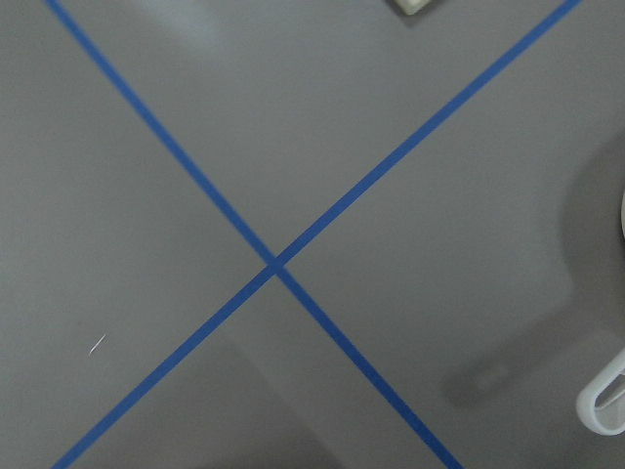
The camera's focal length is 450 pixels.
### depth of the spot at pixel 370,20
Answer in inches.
16.5 inches

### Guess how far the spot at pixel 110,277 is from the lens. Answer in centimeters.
40.7 centimeters

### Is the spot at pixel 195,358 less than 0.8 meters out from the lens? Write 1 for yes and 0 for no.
1

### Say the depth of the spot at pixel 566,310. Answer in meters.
0.388 meters

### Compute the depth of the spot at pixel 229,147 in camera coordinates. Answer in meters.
0.413 meters

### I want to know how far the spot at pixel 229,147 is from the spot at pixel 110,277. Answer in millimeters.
158 millimeters

